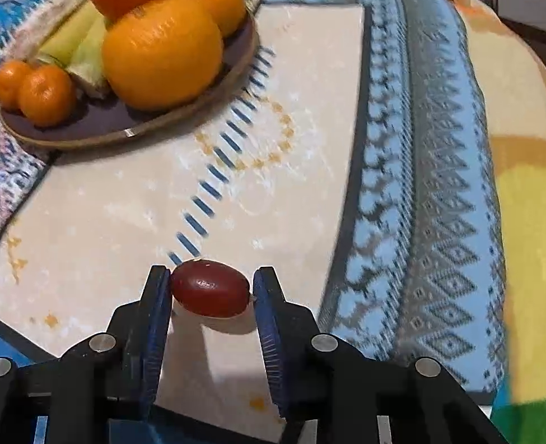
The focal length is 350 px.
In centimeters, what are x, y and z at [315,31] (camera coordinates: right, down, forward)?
(3.6, -13.4, 22.2)

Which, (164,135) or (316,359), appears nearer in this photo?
(316,359)

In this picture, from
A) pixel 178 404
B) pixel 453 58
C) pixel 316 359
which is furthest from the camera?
pixel 453 58

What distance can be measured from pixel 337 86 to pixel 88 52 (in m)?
0.153

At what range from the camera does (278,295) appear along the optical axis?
10.2 centimetres

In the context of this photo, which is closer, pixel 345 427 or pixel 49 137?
pixel 345 427

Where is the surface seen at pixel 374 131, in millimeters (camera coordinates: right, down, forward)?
(57, -48, 180)

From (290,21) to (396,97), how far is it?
107 mm

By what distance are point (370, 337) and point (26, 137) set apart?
0.207 metres

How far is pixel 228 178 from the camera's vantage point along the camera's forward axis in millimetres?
169

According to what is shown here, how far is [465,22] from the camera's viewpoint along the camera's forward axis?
22.5 centimetres

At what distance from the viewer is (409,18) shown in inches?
8.85

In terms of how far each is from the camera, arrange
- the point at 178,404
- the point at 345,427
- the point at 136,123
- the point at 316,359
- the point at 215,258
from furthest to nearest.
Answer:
the point at 136,123
the point at 215,258
the point at 178,404
the point at 316,359
the point at 345,427

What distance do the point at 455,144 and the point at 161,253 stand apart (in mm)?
168

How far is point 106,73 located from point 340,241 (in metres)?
0.146

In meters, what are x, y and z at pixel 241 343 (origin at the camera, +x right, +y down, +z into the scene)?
(-0.011, 0.048, 0.131)

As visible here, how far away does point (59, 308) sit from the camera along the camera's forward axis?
0.129 m

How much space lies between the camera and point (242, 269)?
147 millimetres

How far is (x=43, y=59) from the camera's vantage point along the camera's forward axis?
0.563ft

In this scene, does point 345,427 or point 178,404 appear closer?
point 345,427

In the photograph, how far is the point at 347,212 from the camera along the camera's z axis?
15.7cm

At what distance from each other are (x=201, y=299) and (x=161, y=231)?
2.17 inches

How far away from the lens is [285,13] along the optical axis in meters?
0.243
